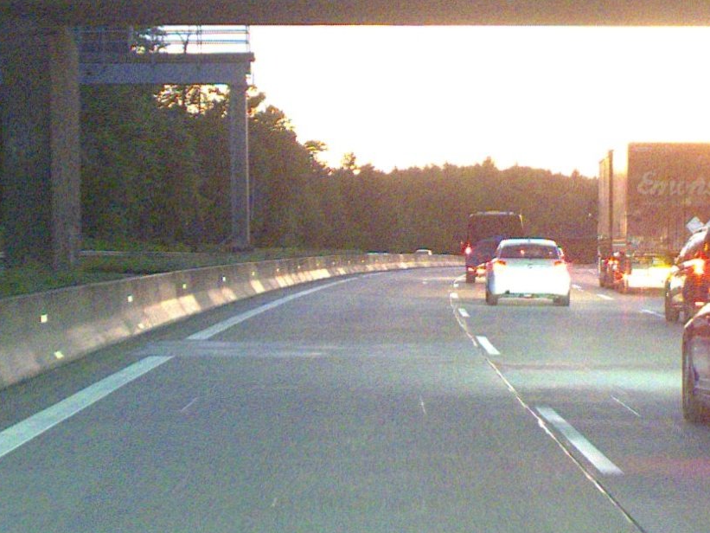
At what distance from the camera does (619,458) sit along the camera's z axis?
18.8m

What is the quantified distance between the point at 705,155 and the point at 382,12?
2780 cm

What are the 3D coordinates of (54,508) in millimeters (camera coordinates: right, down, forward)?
(-1558, 1244, 15345)

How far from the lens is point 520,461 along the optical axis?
18539mm

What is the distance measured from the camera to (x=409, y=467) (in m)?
18.1

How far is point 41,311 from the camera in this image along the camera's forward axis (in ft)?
98.7

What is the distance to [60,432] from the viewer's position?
814 inches

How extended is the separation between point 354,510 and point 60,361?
584 inches

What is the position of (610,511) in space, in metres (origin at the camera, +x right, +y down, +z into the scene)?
(1.32, 1.26, 15.31)

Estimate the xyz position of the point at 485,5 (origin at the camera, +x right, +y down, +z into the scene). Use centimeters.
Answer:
(208, -412, 4717)

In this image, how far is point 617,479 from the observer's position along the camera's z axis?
17153 millimetres

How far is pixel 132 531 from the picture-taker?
46.4 feet

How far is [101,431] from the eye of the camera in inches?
818

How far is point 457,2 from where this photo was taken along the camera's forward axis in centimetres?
4646
